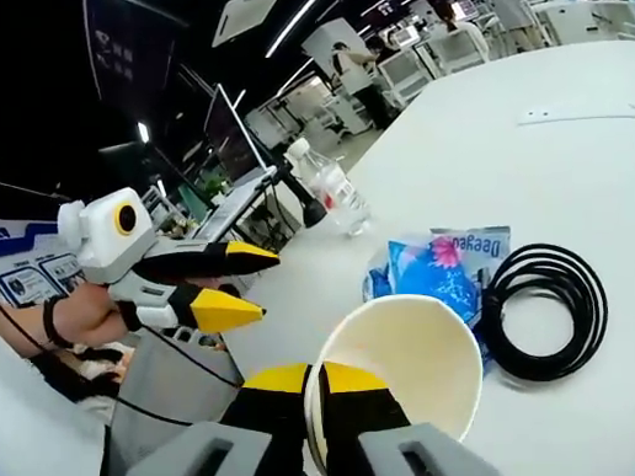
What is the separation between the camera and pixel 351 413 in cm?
6.5

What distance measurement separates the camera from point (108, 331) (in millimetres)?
181

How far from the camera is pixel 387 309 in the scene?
0.320ft

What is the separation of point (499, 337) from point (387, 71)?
3019mm

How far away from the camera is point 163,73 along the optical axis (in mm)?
482

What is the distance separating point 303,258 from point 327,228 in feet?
0.268

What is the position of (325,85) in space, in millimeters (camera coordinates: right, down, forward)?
(177, -3000, 4479)

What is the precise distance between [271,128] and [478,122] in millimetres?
5139

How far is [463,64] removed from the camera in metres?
1.773

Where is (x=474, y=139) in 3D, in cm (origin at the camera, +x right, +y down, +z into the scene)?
(28.9, -18.0, 38.9)

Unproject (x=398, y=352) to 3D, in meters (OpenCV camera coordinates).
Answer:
(0.038, 0.054, 0.110)

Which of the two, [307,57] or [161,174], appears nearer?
[161,174]

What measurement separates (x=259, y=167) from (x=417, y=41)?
3.420 meters

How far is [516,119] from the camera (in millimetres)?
333

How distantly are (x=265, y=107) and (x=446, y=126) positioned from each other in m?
5.148

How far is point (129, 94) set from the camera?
59.3 centimetres

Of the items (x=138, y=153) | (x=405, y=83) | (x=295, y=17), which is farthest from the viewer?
(x=295, y=17)

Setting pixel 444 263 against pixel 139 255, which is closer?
pixel 139 255

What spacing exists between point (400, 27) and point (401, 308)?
154.73 inches

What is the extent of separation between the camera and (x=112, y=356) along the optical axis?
0.574 metres

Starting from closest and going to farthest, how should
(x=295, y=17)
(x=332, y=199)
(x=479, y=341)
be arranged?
(x=479, y=341), (x=332, y=199), (x=295, y=17)

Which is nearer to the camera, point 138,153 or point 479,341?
point 479,341

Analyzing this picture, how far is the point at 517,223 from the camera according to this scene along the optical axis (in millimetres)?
222
